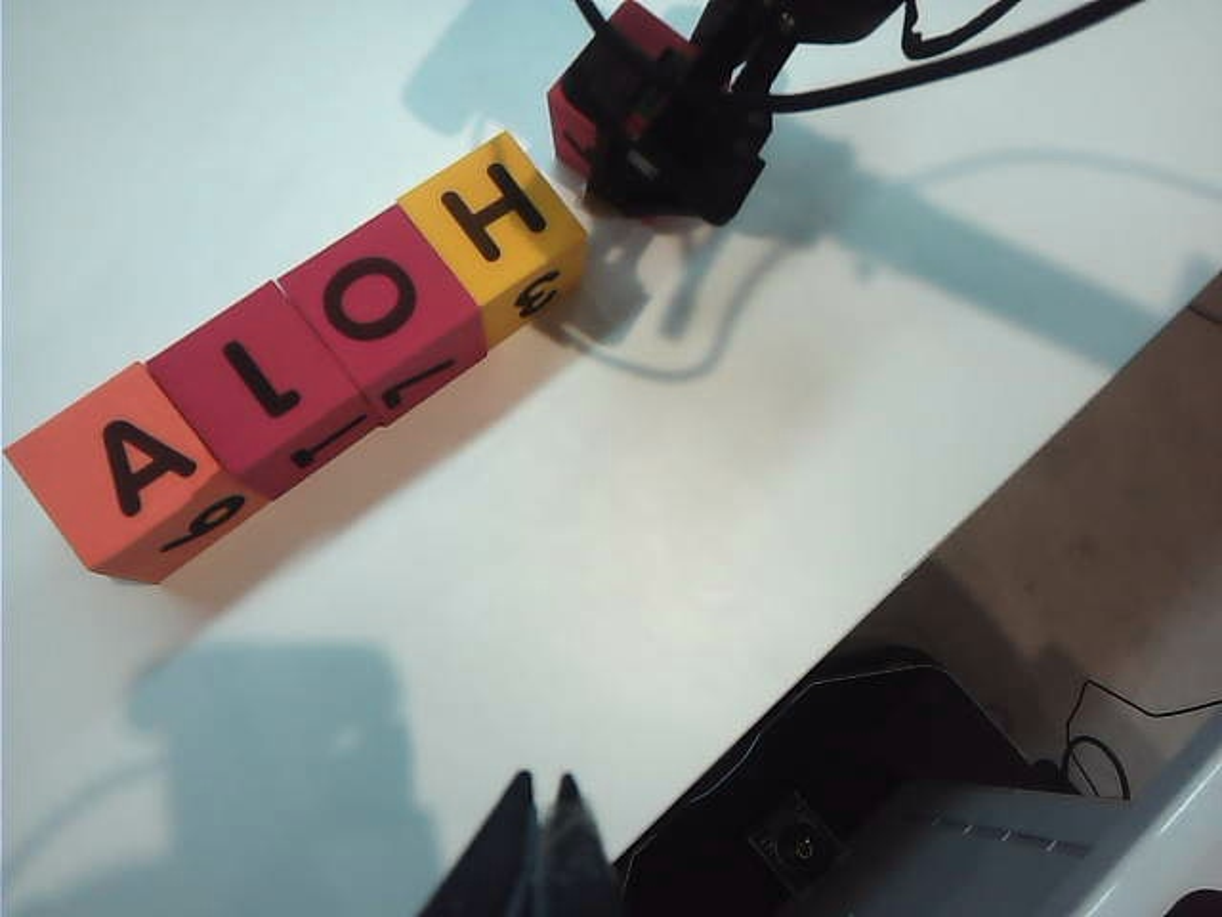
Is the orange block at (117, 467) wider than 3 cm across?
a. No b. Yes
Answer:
b.
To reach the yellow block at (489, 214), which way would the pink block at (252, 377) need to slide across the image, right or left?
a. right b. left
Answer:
a.
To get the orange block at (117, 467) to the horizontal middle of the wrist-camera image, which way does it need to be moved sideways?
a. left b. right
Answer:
b.
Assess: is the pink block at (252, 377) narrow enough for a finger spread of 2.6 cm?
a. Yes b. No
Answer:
b.
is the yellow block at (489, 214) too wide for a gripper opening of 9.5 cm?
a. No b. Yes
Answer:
a.
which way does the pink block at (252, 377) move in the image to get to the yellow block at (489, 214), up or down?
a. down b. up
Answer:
b.
